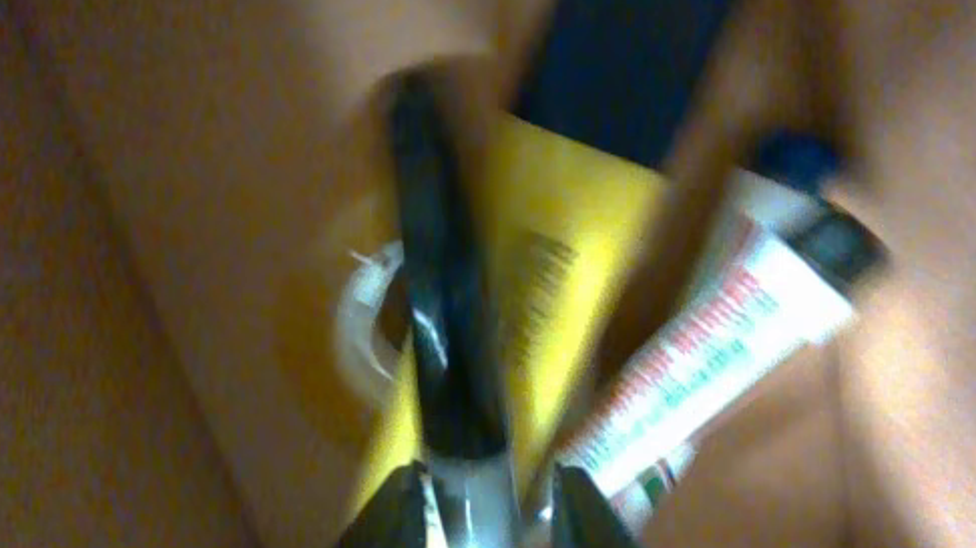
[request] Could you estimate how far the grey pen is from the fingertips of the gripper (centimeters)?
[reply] 2.0cm
